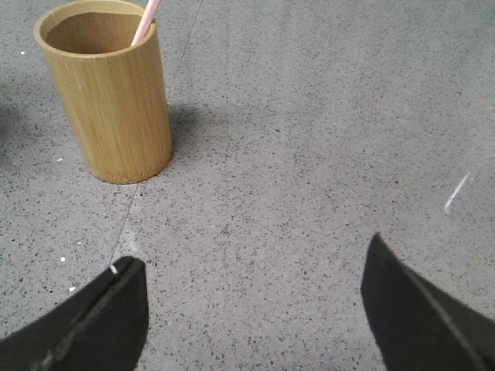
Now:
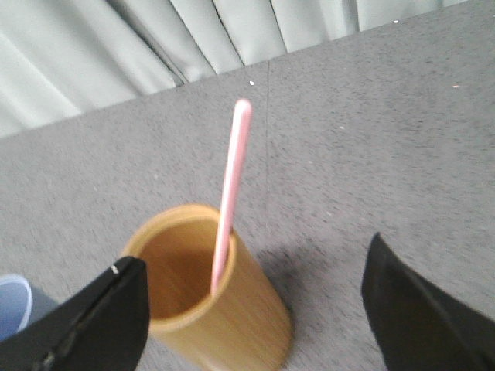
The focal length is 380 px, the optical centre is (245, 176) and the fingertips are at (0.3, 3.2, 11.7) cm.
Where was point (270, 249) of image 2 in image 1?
[170, 104]
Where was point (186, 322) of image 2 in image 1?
[97, 56]
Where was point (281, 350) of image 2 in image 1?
[159, 160]
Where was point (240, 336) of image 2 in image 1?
[135, 111]
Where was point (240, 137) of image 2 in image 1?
out of view
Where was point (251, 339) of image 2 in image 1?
[142, 124]
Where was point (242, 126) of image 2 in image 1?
out of view
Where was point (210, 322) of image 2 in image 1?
[118, 71]
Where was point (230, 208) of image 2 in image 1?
[155, 4]
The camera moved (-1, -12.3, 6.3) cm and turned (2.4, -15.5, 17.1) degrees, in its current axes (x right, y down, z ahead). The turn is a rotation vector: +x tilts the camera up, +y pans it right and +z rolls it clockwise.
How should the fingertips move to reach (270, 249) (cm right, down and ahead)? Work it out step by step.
In image 1: (170, 104)
Lens distortion: small
Corrected for the turn = (170, 104) rotated by (-2.4, 15.5, -17.1) degrees = (257, 131)
Parallax in y = 131 - 249 = -118 px
Pixels from centre = 131 - 176 = -45 px
Depth = (focal length × move down - pixels from centre × move ahead) / parallax = (380 × (-12.3) - (-45) × 6.3) / (-118) = (-4674 - (-283.5)) / (-118) = -4390.5 / (-118) = 37.2 cm
Right of the camera = (x - centre x) × depth / focal length = (270 - 245) × 37.2 / 380 = 2.4 cm
Down from the camera = (y - centre y) × depth / focal length = (249 - 176) × 37.2 / 380 = 7.1 cm
From the fingertips = (right, down, depth) - fingertips = (2.4, 7.1, 37.2) - (0.3, 3.2, 11.7) = (2.1, 3.9, 25.5) cm
Between the fingers? no
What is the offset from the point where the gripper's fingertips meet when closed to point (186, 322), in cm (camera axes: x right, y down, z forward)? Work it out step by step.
In image 1: (97, 56)
Lens distortion: small
Corrected for the turn = (97, 56) rotated by (-2.4, 15.5, -17.1) degrees = (183, 111)
Parallax in y = 111 - 322 = -211 px
Pixels from centre = 111 - 176 = -65 px
Depth = (focal length × move down - pixels from centre × move ahead) / parallax = (380 × (-12.3) - (-65) × 6.3) / (-211) = (-4674 - (-409.5)) / (-211) = -4264.5 / (-211) = 20.2 cm
Right of the camera = (x - centre x) × depth / focal length = (186 - 245) × 20.2 / 380 = -3.1 cm
Down from the camera = (y - centre y) × depth / focal length = (322 - 176) × 20.2 / 380 = 7.8 cm
From the fingertips = (right, down, depth) - fingertips = (-3.1, 7.8, 20.2) - (0.3, 3.2, 11.7) = (-3.4, 4.6, 8.5) cm
Between the fingers? no
